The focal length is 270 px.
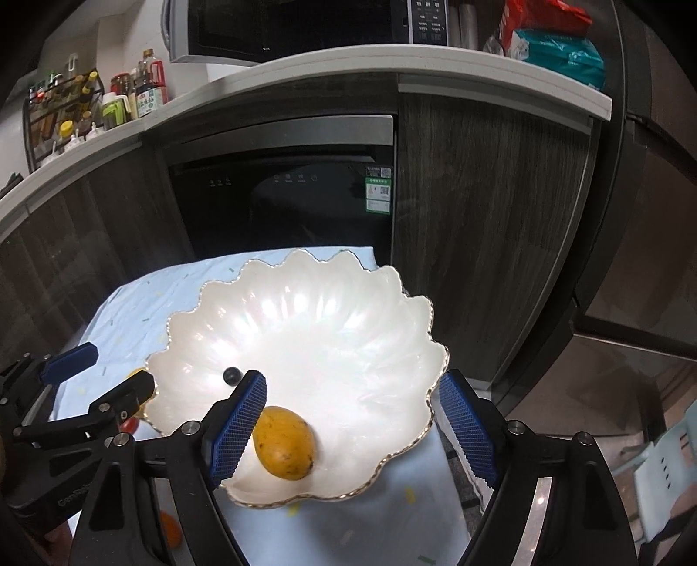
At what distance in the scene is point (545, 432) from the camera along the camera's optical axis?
55.0cm

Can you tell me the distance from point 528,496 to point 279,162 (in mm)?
540

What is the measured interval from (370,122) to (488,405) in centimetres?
41.2

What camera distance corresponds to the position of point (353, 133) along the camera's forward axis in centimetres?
37.1

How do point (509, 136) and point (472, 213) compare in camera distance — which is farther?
point (472, 213)

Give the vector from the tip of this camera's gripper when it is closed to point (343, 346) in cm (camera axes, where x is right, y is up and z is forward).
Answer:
(-1.1, -1.4, 16.1)

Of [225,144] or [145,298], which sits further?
[225,144]

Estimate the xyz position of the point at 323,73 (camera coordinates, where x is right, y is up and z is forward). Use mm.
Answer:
(-43, 341, 295)

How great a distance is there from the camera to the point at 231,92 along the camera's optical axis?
33.8 centimetres

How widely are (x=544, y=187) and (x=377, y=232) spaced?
0.311 meters

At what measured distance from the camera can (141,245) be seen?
0.550m

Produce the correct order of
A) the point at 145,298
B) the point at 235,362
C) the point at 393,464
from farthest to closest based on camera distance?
the point at 145,298, the point at 235,362, the point at 393,464

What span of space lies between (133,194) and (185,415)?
2.052 feet

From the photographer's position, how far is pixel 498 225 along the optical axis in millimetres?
393

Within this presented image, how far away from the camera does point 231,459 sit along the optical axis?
72 mm

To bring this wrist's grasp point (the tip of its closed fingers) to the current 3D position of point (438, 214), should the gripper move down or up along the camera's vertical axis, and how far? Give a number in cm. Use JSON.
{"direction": "up", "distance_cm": 18.0}

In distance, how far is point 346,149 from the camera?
1.296ft

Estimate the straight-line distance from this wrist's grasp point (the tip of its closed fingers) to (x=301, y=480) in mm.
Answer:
115

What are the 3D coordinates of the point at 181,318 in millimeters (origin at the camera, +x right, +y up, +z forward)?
(-195, -21, 259)

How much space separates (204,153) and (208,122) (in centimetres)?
7.7

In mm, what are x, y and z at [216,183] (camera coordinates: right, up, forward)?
(-312, 266, 519)

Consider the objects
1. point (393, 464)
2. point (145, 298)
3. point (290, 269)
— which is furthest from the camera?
point (145, 298)

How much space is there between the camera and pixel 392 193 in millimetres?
422

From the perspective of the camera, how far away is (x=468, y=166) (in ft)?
1.147

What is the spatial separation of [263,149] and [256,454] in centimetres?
49.3

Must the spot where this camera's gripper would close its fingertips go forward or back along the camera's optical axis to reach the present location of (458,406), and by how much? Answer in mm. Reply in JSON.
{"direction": "back", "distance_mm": 36}
